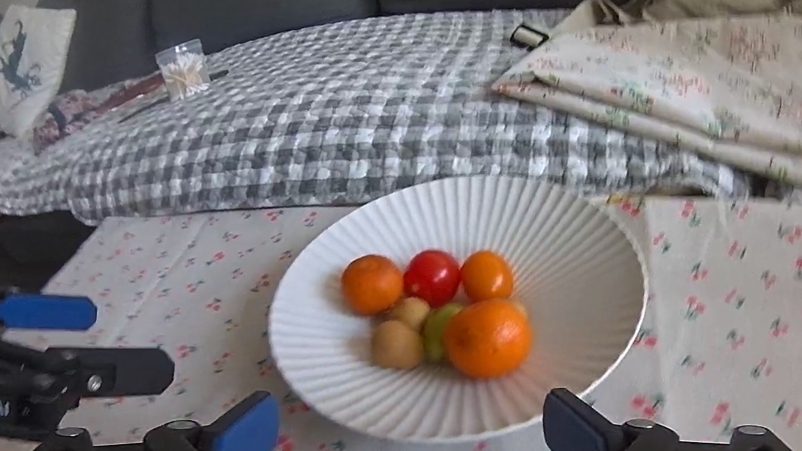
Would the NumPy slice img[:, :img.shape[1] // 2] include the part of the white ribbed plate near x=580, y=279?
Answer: no
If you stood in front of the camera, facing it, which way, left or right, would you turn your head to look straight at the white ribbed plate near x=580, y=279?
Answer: left
